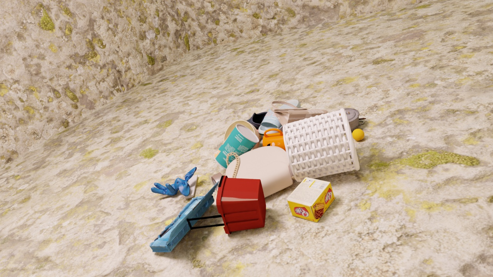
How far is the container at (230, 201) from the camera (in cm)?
99.4
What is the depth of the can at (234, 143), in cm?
126.5
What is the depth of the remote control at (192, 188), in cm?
128.5
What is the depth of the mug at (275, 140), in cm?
127.5
